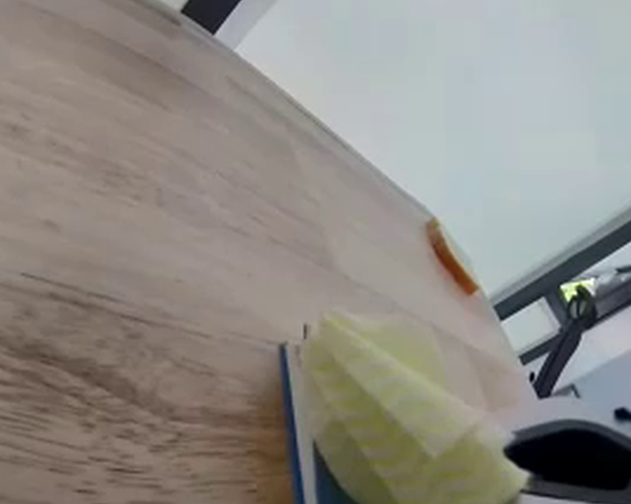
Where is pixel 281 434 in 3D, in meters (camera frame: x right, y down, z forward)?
(-0.013, 0.063, 0.113)

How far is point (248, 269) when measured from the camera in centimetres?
16.5

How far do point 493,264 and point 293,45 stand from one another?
117.7 cm

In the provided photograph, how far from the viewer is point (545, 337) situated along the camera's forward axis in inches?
67.95

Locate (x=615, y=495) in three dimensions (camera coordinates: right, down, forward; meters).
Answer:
(0.099, 0.072, 0.074)

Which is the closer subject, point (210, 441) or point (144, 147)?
point (210, 441)

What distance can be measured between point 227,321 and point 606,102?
1.386m

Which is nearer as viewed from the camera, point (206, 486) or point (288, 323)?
point (206, 486)

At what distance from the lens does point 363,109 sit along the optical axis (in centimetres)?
92.3

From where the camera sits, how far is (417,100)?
0.925m

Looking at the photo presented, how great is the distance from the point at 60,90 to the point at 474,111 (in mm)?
1035

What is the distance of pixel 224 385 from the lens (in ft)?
0.368

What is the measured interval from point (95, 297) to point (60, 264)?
0.016m

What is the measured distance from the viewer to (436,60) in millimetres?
855

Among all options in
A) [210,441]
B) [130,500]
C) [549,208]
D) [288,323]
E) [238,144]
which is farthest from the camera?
[549,208]

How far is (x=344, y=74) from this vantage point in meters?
0.853

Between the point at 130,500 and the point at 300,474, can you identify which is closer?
the point at 130,500

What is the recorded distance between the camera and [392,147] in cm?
101.1

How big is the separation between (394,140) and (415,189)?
197 millimetres

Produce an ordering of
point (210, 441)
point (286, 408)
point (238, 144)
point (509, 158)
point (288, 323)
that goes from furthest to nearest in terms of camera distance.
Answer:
point (509, 158) > point (238, 144) > point (288, 323) > point (286, 408) > point (210, 441)

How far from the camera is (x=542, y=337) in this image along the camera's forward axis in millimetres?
1733

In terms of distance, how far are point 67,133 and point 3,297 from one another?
91 mm

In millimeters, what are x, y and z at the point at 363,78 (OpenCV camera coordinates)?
(112, -423, 867)
